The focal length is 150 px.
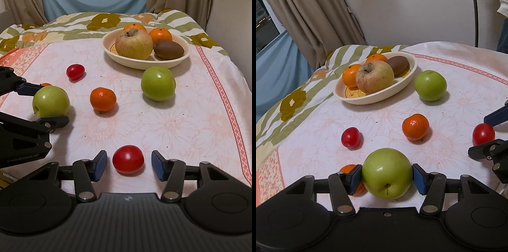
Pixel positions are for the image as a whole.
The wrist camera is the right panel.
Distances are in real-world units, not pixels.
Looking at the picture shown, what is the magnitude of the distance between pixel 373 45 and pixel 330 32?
0.48 metres

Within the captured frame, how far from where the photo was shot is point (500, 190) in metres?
0.11

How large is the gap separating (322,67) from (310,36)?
0.33 metres

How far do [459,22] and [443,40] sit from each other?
0.20 m

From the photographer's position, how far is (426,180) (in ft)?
0.34

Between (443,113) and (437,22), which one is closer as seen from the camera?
(443,113)

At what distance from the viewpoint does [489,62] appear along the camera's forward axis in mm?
229

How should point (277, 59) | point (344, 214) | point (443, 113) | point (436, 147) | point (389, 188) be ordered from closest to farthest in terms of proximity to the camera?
point (344, 214)
point (389, 188)
point (436, 147)
point (443, 113)
point (277, 59)

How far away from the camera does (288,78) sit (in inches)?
47.12

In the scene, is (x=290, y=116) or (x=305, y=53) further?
(x=305, y=53)

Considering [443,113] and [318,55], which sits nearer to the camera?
[443,113]

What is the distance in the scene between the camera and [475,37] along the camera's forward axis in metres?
0.48

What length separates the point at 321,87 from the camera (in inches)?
31.37

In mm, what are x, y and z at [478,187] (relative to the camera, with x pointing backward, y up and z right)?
(-74, -40, 64)

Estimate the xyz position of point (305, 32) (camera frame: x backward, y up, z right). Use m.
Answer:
(-0.907, 0.797, -0.655)

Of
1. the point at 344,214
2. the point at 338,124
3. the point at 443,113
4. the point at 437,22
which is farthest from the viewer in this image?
the point at 437,22

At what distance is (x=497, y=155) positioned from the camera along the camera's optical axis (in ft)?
0.31

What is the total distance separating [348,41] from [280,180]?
145.9 cm

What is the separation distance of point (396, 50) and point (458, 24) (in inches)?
17.15

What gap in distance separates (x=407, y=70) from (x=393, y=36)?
3.323 ft

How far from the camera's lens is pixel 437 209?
57 mm

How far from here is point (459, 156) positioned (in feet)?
0.52

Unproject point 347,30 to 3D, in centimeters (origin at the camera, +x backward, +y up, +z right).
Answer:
(-123.4, 98.9, -36.2)
